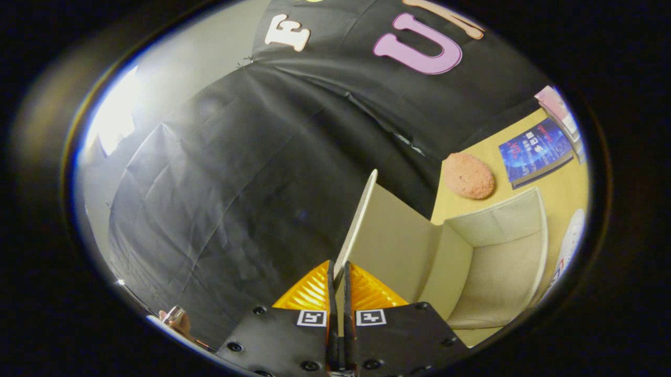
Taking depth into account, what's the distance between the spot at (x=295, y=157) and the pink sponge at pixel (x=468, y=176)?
around 23.4 in
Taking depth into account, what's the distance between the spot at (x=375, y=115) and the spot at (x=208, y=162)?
around 31.9 in
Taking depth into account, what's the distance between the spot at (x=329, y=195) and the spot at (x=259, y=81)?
around 33.3 in
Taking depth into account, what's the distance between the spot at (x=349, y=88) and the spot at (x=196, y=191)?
around 34.5 in
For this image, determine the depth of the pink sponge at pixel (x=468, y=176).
around 15.1 in
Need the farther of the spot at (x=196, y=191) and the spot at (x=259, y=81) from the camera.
the spot at (x=259, y=81)
